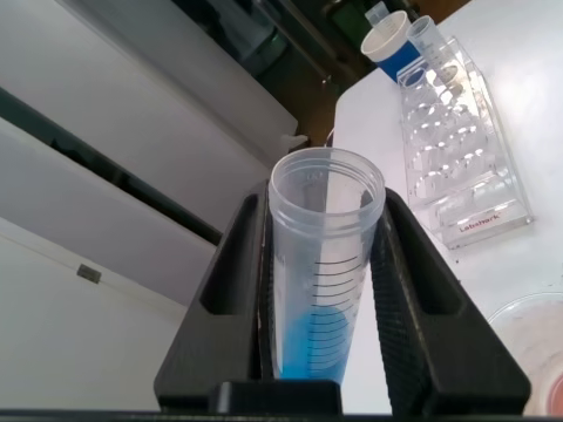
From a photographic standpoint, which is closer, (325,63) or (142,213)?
(142,213)

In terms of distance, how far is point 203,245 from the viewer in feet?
3.567

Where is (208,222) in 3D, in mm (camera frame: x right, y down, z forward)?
(-304, 46, 1576)

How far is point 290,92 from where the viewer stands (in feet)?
10.090

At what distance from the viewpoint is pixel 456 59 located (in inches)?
17.38

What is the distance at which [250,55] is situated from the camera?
13.205ft

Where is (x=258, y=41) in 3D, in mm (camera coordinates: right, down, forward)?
(-240, -1781, 3966)

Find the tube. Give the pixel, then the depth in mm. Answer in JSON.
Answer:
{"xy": [317, 281], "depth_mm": 110}

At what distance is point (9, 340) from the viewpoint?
2.286 feet

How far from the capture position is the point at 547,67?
407 mm

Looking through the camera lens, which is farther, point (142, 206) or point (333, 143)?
point (142, 206)

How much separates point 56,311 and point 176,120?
1.009m

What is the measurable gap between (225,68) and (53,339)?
1.781 meters

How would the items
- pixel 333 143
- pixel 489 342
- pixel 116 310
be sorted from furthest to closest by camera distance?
pixel 116 310
pixel 333 143
pixel 489 342

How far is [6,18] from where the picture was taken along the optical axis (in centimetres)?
121.3

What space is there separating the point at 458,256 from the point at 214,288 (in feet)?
1.095

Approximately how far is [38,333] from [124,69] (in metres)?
1.069

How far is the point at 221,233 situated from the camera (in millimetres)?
1622
